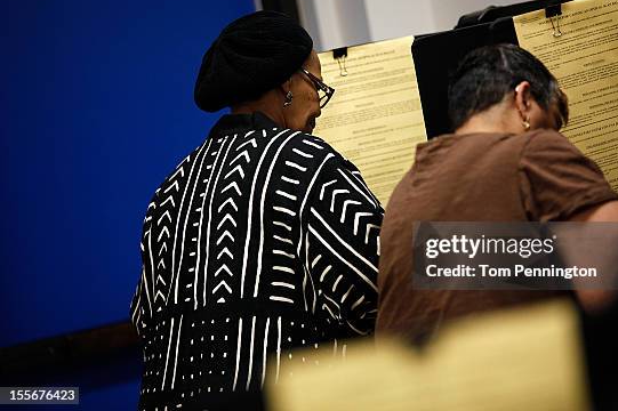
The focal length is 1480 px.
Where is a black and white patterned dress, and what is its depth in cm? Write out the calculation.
Location: (253, 264)
Opposite edges: (161, 410), (321, 140)
Apparent size = sqrt((321 - 161)**2 + (410 - 140)**2) = 314 px
Physical size ~ 62.3 cm
Depth = focal length * physical size / apparent size = 1480 * 62.3 / 314 = 293.6 cm
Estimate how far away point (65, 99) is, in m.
4.724
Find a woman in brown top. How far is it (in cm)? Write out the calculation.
Location: (489, 182)
Opposite edges: (393, 330), (553, 77)
Apparent size = sqrt((553 - 393)**2 + (330 - 77)**2) = 299 px
Physical size ~ 57.4 cm
Depth = focal length * physical size / apparent size = 1480 * 57.4 / 299 = 284.1 cm
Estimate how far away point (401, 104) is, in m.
3.877
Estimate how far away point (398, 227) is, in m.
2.868
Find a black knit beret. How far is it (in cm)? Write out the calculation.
Location: (250, 59)
Opposite edges: (194, 97), (299, 25)
Apparent size = sqrt((299 - 194)**2 + (97 - 25)**2) = 127 px
Physical size ~ 27.3 cm
Depth = focal length * physical size / apparent size = 1480 * 27.3 / 127 = 318.1 cm
